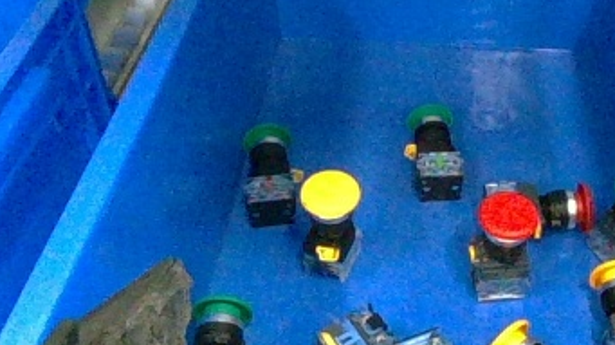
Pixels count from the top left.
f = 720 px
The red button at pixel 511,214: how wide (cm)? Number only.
4.1
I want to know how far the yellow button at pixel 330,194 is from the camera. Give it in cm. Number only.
47.4
